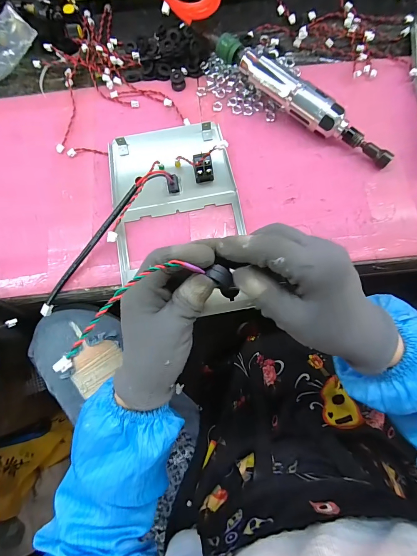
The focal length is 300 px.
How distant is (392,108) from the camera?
38.7 centimetres

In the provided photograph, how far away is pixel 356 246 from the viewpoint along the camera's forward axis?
0.35 meters

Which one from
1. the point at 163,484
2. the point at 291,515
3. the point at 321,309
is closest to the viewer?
the point at 321,309

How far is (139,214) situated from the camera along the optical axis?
0.37 meters

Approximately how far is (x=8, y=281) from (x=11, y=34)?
0.35 meters

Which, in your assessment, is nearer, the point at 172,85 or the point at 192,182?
the point at 192,182

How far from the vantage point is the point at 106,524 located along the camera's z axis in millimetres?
268

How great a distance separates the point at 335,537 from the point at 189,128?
406 mm

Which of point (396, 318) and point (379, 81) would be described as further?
point (379, 81)

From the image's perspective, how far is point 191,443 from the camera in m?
0.42

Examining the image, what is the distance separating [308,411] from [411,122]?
41.3cm

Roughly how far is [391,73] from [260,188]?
0.24 meters

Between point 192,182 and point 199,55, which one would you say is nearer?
point 192,182

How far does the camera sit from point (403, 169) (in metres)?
0.37

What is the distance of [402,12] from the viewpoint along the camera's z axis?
436 mm

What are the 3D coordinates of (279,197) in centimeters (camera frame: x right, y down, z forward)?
(8.7, -9.9, 36.8)

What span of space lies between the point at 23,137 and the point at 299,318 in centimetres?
42.4

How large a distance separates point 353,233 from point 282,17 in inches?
13.39

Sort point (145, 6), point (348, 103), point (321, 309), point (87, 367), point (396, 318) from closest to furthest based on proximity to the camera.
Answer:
point (321, 309)
point (396, 318)
point (87, 367)
point (348, 103)
point (145, 6)

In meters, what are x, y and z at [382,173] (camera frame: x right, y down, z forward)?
(0.214, -0.128, 0.370)

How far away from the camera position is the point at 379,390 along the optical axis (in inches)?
10.08

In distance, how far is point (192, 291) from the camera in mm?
237

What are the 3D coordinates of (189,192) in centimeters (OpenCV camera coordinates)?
(-2.3, -10.5, 36.8)
